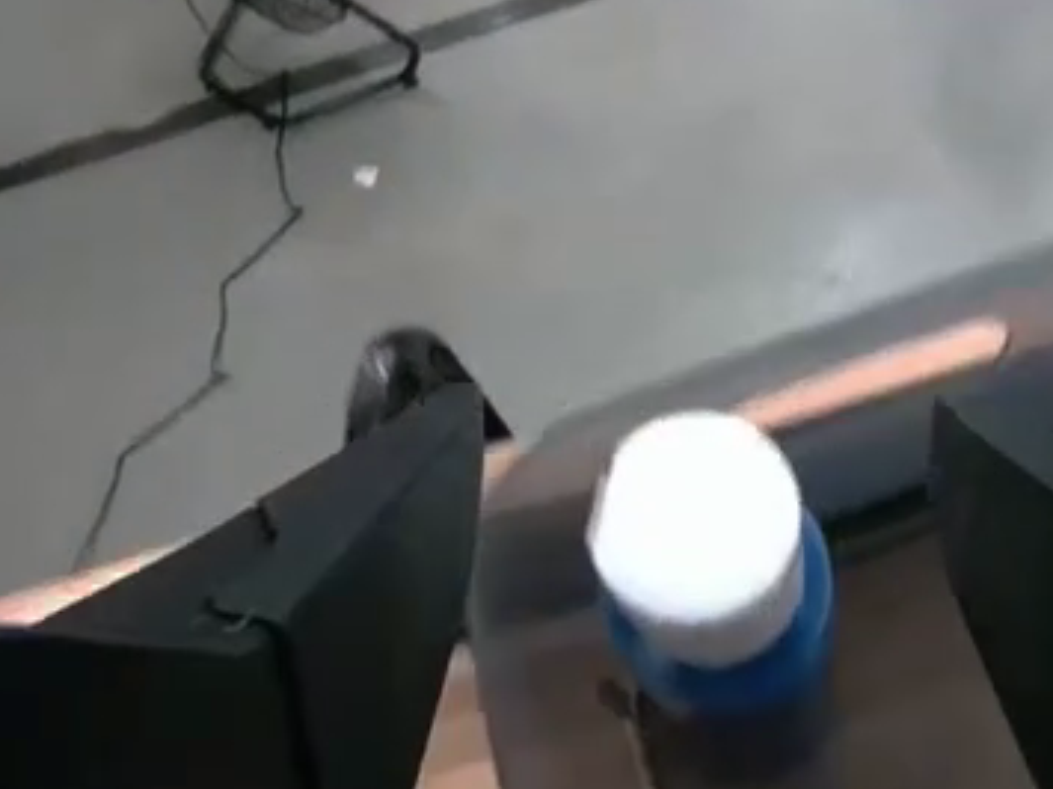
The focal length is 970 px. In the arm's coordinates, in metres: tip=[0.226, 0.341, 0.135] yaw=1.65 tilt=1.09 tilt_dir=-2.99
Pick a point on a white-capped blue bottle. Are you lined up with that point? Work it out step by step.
White-capped blue bottle: at (710, 556)
Going straight down, the gripper lands at: (717, 501)
Offset right in the image ≈ -0.001 m
Offset up in the image ≈ -0.006 m
Image right, in the arm's axes = (cos(yaw), sin(yaw)) = (cos(1.65), sin(1.65)) = (-0.079, 0.997)
Image up, in the arm's axes = (-sin(yaw), cos(yaw)) = (-0.997, -0.079)
Move = offset right × image right + offset up × image up = -0.001 × (-0.079, 0.997) + (-0.006) × (-0.997, -0.079) = (0.006, -0.001) m
Goal = tip + move = (0.226, 0.341) + (0.006, -0.001) = (0.232, 0.340) m
Length of the move = √(0.006² + (-0.001)²) = 0.006 m
Lined up (within 0.02 m)? 0.006 < 0.02, so yes
